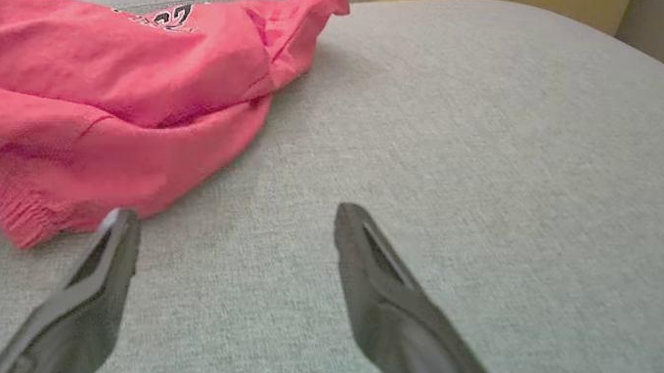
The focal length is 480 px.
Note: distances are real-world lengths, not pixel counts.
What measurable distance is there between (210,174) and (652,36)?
70.1cm

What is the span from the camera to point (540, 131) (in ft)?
0.95

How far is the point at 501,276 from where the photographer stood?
0.20 meters

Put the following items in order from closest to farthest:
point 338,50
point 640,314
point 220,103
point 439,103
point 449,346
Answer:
point 449,346, point 640,314, point 220,103, point 439,103, point 338,50

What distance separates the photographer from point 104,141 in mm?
181

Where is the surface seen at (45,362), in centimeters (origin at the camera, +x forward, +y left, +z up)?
(6.4, 4.2, -2.6)

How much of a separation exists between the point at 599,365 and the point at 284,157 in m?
0.15

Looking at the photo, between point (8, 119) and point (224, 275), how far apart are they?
0.10 metres

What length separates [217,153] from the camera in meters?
0.22

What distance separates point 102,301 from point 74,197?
0.389 feet

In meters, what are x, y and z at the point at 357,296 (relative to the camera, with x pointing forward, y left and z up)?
(0.090, -0.004, -0.020)

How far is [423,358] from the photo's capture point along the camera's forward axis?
0.07 m

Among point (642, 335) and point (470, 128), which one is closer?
point (642, 335)

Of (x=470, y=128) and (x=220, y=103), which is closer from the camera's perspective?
(x=220, y=103)

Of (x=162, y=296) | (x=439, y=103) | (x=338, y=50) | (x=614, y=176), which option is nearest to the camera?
(x=162, y=296)

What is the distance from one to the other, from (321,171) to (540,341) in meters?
0.11

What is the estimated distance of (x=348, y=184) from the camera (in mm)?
234

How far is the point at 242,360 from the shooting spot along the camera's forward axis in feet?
0.54

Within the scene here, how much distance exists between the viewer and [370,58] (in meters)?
0.34

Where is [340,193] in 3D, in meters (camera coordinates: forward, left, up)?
(0.228, -0.003, -0.003)

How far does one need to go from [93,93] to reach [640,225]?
247 millimetres

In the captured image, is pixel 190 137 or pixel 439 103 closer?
pixel 190 137

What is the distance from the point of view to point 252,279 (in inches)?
7.36
